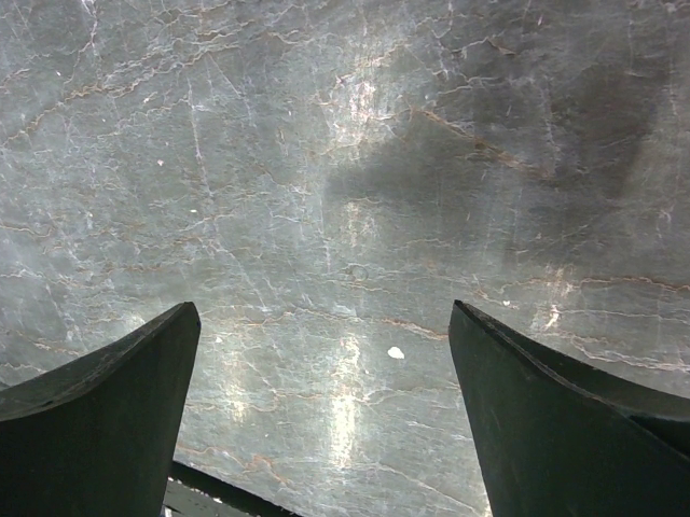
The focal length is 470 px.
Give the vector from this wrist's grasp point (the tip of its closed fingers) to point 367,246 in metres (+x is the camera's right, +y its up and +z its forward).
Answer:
(0.016, 0.023, 0.040)

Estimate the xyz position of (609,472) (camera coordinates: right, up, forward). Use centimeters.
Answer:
(3.8, -3.1, 6.7)

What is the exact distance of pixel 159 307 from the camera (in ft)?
0.840

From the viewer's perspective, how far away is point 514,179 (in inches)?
6.19

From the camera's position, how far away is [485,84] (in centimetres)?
14.8

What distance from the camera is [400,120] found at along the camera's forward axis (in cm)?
16.2

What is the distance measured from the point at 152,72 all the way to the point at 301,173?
77mm

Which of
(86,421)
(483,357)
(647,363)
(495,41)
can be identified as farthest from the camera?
(647,363)

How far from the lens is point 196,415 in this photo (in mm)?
288

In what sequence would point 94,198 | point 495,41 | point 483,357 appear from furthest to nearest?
point 94,198, point 495,41, point 483,357

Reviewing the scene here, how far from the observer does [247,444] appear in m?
0.282

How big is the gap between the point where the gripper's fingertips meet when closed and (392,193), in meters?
0.056

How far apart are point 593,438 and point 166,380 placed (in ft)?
0.315

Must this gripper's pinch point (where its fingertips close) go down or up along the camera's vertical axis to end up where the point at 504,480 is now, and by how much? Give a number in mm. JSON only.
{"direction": "down", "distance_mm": 33}

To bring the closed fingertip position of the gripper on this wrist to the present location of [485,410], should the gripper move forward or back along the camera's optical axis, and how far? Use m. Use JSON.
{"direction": "back", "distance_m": 0.031}

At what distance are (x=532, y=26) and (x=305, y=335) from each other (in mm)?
155

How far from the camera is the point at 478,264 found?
0.175m

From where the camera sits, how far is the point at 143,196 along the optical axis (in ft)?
0.730

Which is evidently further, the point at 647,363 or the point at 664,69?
the point at 647,363

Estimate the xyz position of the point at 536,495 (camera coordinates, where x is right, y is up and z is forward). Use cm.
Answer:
(3.7, -4.6, 9.1)

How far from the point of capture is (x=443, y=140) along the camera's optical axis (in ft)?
0.525

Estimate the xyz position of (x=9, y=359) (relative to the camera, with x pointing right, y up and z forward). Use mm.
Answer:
(-263, -79, 351)

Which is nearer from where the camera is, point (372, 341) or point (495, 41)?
point (495, 41)

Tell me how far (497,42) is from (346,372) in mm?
153

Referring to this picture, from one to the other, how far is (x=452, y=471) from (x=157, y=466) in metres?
0.161
